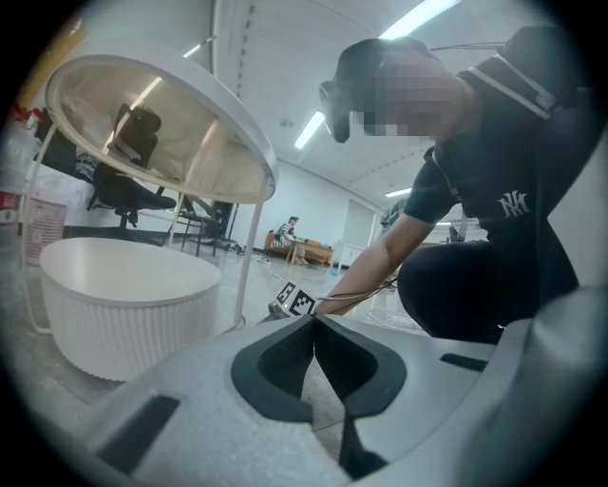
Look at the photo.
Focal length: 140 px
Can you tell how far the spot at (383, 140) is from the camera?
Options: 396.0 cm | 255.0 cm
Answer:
255.0 cm
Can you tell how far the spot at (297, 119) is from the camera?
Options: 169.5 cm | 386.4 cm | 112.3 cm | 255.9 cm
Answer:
255.9 cm
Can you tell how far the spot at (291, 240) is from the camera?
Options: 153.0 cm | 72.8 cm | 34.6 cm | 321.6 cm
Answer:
321.6 cm
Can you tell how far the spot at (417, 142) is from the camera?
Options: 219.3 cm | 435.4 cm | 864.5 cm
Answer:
219.3 cm
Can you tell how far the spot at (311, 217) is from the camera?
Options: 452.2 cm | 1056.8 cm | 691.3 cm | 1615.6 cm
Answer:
452.2 cm
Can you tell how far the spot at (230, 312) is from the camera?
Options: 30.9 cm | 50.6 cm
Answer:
50.6 cm
